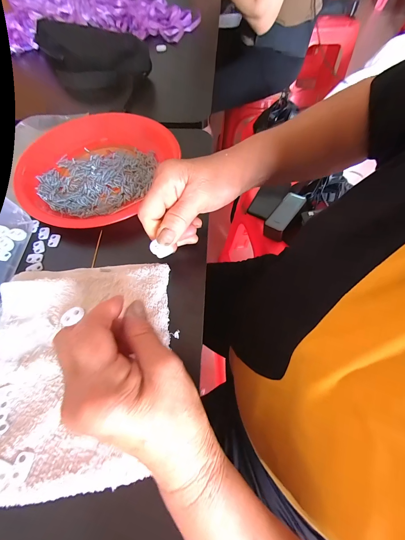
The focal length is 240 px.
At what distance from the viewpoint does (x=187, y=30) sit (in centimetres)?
58.1

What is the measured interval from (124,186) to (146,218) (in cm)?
14.5

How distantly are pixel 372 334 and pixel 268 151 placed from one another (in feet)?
0.663

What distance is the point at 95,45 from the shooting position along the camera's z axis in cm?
43.5

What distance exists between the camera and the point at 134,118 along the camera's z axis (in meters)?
0.385

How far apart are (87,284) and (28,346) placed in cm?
7.9

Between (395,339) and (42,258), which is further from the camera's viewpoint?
(42,258)

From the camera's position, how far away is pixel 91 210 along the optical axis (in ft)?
1.055

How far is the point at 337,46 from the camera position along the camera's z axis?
1366mm

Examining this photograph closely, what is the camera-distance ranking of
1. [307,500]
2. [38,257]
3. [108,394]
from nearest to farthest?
[108,394]
[307,500]
[38,257]

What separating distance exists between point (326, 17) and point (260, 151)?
171.4 centimetres

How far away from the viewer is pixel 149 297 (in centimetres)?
24.2

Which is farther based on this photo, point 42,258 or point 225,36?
point 225,36

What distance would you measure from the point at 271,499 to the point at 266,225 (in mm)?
503

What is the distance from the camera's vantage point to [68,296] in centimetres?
25.3

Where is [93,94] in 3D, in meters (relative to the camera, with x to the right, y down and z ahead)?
(-0.209, -0.338, 0.453)

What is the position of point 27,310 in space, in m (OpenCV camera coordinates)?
(-0.184, 0.043, 0.248)

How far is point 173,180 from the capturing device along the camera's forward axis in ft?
0.691

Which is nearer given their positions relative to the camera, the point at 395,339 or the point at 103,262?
the point at 395,339

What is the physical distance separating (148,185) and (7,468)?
325mm

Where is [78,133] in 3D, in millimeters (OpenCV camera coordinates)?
(-204, -224, 387)

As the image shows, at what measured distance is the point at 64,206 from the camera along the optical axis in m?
0.319

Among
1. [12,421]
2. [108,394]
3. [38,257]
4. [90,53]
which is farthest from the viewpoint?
[90,53]
